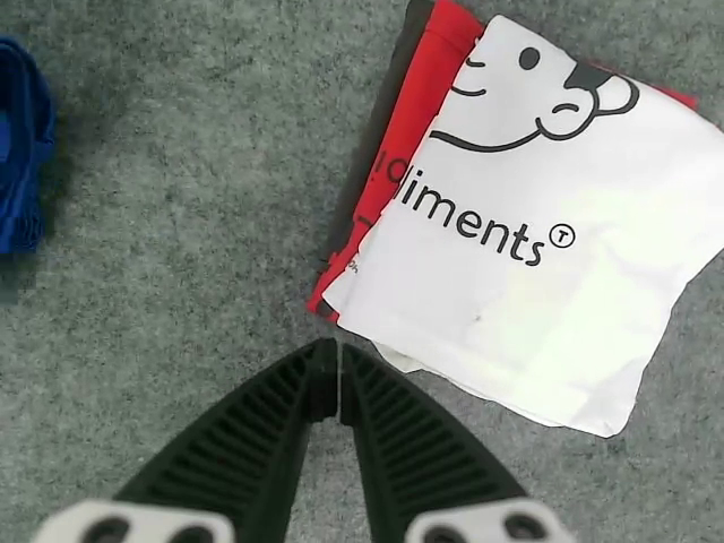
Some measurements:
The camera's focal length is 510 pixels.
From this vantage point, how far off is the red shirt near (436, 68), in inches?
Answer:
Depth: 9.8 in.
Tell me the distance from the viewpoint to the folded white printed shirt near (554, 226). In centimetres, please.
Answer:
The folded white printed shirt near (554, 226) sits about 24.2 cm away.
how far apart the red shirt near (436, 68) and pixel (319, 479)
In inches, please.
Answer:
approx 9.0 in
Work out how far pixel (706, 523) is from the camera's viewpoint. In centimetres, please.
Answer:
I'd estimate 34.1 cm.
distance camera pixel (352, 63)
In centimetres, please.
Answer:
Around 27.2 cm.
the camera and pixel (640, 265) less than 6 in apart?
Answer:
No.
